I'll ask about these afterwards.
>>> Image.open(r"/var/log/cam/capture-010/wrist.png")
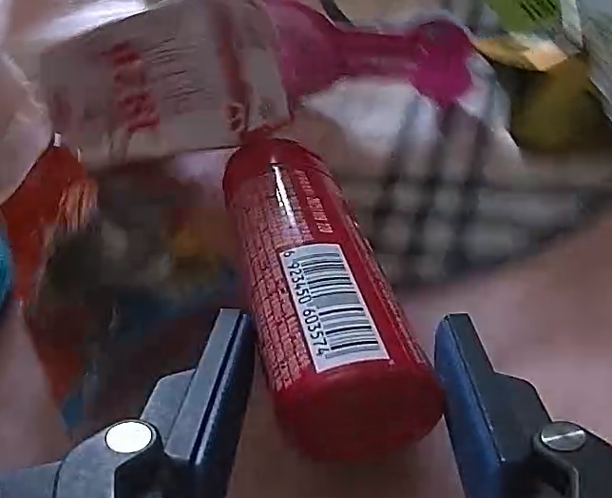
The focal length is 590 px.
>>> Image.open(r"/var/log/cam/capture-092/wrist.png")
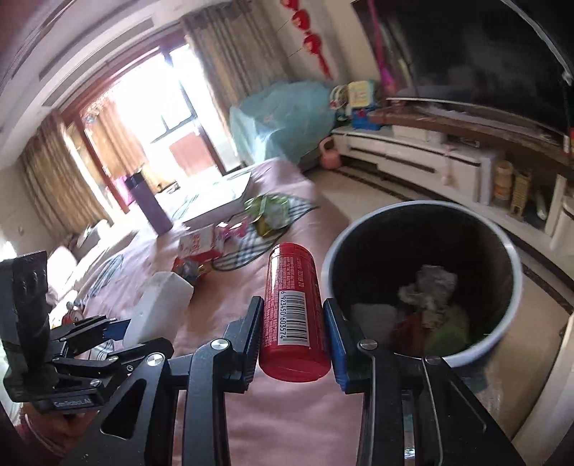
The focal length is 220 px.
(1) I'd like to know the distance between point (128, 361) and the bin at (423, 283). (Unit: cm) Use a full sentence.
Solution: The distance separating point (128, 361) and the bin at (423, 283) is roughly 33.1 cm.
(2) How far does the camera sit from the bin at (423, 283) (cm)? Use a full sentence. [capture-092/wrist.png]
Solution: Measured from the camera, the bin at (423, 283) is 26.0 cm away.
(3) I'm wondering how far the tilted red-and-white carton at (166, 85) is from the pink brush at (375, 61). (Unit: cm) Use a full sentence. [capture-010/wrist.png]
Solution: The Euclidean distance from the pink brush at (375, 61) to the tilted red-and-white carton at (166, 85) measures 7.0 cm.
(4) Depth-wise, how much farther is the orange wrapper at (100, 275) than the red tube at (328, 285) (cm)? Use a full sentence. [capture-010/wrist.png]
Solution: The camera's distance to the orange wrapper at (100, 275) is greater than its distance to the red tube at (328, 285) by 3.6 cm.
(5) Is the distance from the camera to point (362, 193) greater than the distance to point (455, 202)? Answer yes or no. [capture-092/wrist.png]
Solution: Yes.
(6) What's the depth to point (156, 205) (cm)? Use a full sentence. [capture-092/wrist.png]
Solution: From the lens, point (156, 205) is about 52.9 cm away.
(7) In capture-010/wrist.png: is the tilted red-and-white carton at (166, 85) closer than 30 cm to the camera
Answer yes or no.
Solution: Yes.
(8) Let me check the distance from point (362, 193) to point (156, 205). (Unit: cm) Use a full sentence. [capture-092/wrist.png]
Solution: Going straight from point (362, 193) to point (156, 205) covers 113.9 cm.
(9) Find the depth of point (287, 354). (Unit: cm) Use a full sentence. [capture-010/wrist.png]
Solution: Point (287, 354) has a depth from the camera of 10.4 cm.
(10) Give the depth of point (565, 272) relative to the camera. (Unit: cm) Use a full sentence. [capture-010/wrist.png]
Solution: The z-distance from the camera to point (565, 272) is 14.3 cm.
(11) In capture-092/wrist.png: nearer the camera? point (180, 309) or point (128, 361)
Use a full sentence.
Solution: The nearer to the camera, of point (180, 309) and point (128, 361), is point (128, 361).
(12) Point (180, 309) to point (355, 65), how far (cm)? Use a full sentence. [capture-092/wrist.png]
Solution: As the crow flies, point (180, 309) to point (355, 65) is 189.6 cm.
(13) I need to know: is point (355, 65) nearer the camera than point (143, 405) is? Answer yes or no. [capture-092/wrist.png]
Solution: No.
